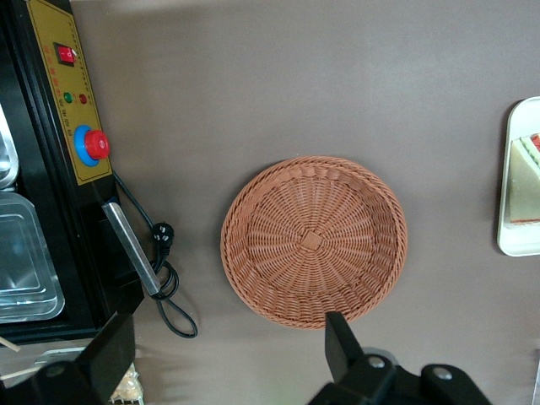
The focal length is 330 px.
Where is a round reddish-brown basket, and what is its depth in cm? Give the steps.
Location: (314, 232)
Edge pixels: (221, 242), (406, 242)
Span in pixels = 406 − 221 = 185 px
True span ≈ 28.9 cm
Depth = focal length × true span ÷ span in pixels = 330 × 28.9 ÷ 185 = 51.6 cm
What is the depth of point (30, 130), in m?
0.375
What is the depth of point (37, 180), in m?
0.392
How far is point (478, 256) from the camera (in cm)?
57.5
